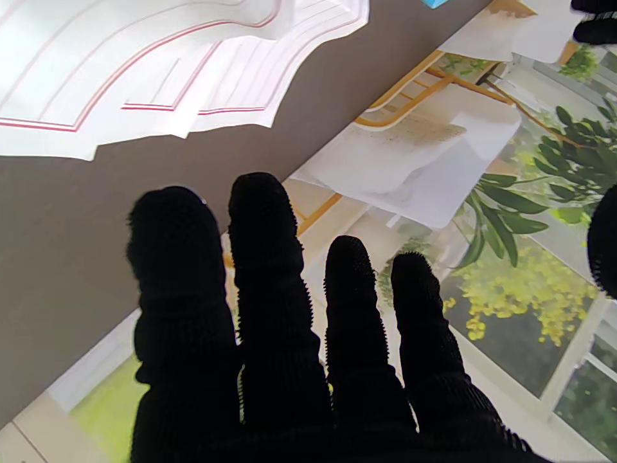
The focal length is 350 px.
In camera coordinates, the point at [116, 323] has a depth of 429 millimeters.
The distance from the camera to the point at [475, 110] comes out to 565 millimeters.
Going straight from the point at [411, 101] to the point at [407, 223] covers 233 millimeters.
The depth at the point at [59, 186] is 205 millimeters.
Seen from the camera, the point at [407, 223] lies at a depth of 472 millimeters.
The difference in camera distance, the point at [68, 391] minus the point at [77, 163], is 211 millimeters.
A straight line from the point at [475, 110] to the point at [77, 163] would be 571 millimeters long.
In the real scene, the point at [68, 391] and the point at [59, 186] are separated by 312 millimeters, point to point.
